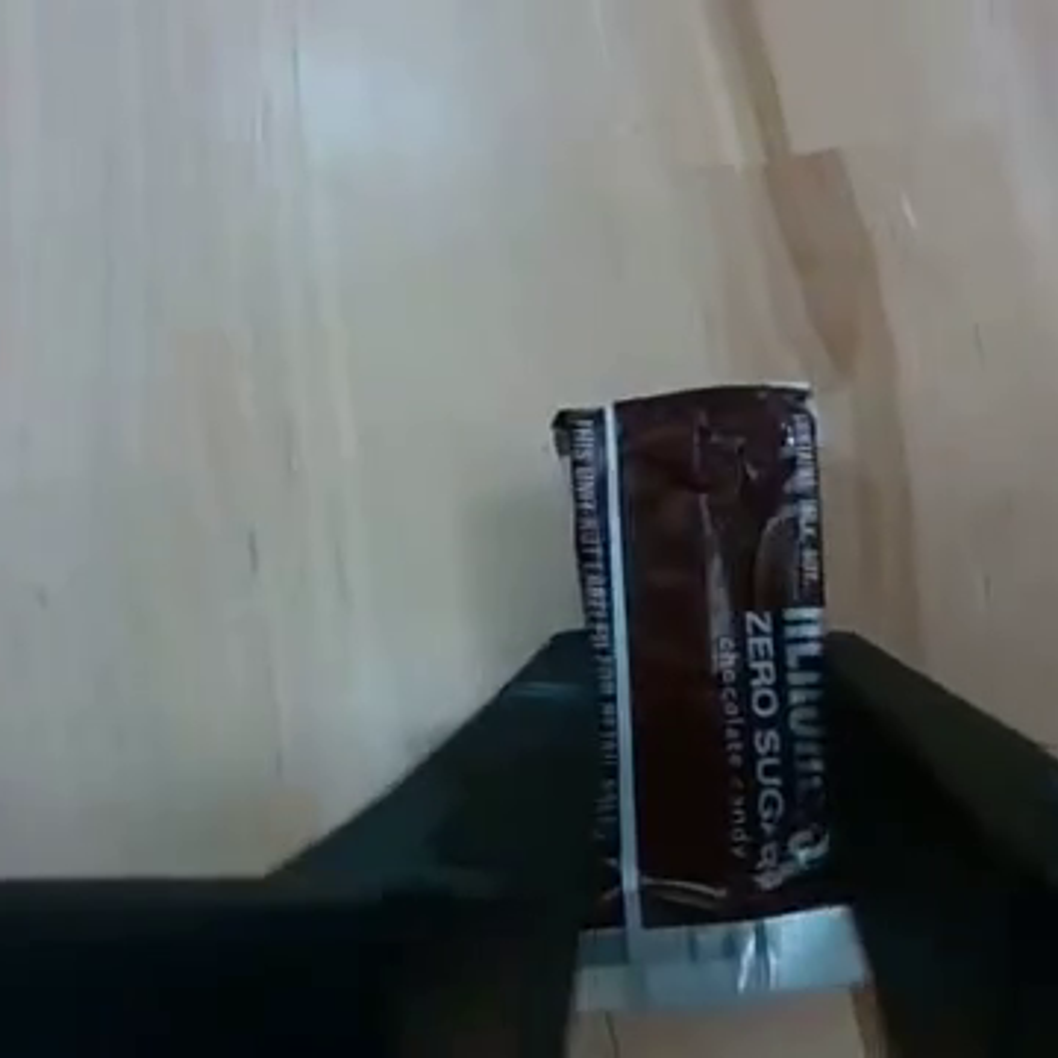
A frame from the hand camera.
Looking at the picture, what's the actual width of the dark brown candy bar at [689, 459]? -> Around 2.0 centimeters across.
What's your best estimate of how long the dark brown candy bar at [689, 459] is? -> It's about 4.6 centimeters long.
